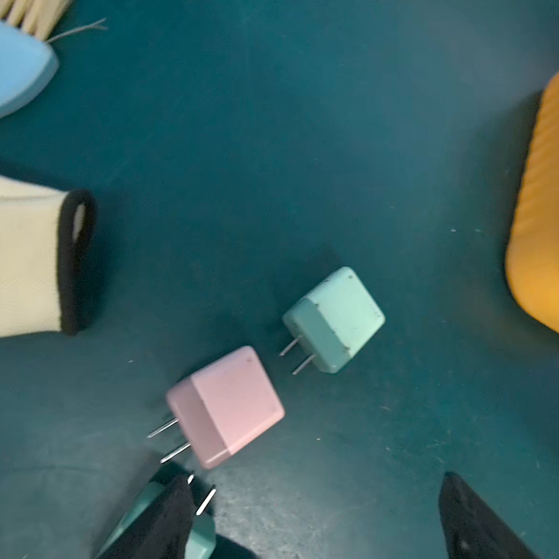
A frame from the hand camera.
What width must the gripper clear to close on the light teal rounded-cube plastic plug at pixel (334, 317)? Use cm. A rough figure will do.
Best guess: 5 centimetres.

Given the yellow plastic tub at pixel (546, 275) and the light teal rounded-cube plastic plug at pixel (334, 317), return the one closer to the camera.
Going with the light teal rounded-cube plastic plug.

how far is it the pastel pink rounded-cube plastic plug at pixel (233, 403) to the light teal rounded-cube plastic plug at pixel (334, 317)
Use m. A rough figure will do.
0.07 metres or so.

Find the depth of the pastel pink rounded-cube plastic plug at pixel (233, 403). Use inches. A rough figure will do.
It's roughly 6 inches from the lens.

